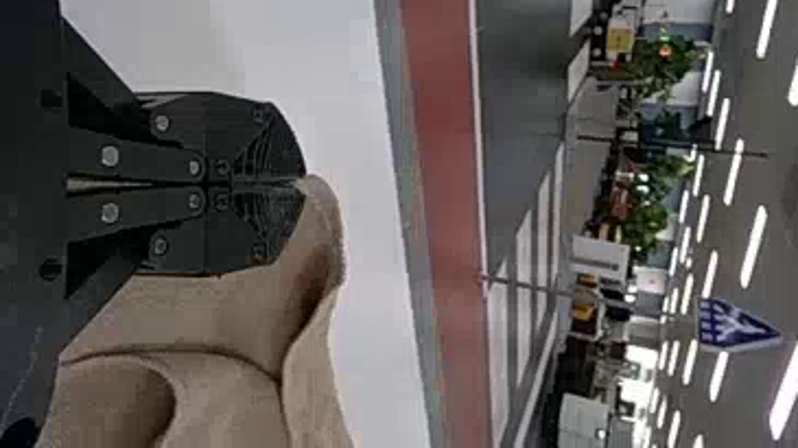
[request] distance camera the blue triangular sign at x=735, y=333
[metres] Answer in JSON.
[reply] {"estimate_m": 2.94}
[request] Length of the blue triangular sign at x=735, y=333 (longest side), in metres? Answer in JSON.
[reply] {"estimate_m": 0.46}
